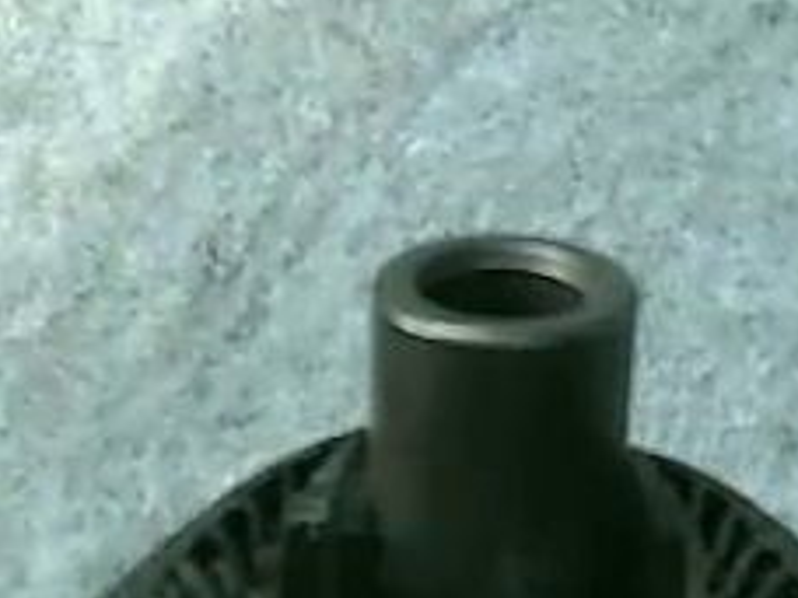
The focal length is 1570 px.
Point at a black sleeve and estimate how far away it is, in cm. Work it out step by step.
Position in the image: (505, 361)
Edges: (369, 503), (642, 503)
Size in pixels = 642 - 369 = 273 px
Physical size: about 2.0 cm
Depth = focal length * physical size / size in pixels = 1570 * 2.0 / 273 = 11.5 cm
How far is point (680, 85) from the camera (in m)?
0.181
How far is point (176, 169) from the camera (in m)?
0.201
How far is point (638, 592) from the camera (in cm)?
11.6
